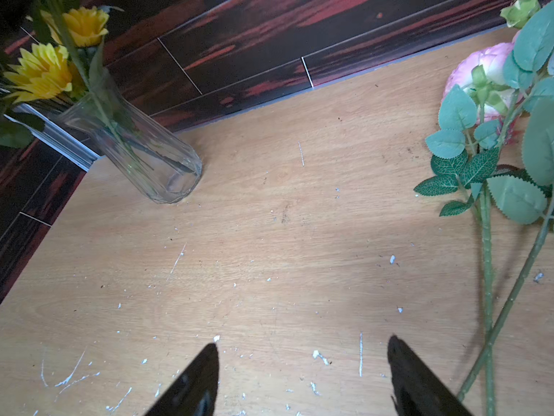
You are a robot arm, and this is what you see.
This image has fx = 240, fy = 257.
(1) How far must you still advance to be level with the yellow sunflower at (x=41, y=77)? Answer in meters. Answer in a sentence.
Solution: Projected onto the approach axis, the distance from the fingertips to the yellow sunflower at (x=41, y=77) comes to 0.241 m.
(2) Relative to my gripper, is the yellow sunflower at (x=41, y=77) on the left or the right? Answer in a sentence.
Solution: Relative to the end effector, the yellow sunflower at (x=41, y=77) falls on the left.
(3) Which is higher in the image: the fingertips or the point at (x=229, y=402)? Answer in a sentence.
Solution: The fingertips are higher in the image.
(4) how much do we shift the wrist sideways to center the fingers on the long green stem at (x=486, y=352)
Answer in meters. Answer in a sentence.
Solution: Lining my fingers up with the long green stem at (x=486, y=352) takes a sideways move of 0.139 m to the right.
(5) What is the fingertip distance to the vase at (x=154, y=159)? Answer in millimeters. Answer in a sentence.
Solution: The distance from the fingertips to the vase at (x=154, y=159) is 382 mm.
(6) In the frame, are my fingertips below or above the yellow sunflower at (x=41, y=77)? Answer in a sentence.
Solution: In the frame, the fingertips are below the yellow sunflower at (x=41, y=77).
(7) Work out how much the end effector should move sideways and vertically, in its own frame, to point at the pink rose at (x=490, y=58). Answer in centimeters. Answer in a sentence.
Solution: The in-plane displacement from the gripper axis to the pink rose at (x=490, y=58) amounts to 19.8 cm to the right and 11.2 cm up.
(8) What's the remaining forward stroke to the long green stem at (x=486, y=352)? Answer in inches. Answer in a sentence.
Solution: Only counting the approach direction, the long green stem at (x=486, y=352) is forward of the fingertip plane by 2.3 in.
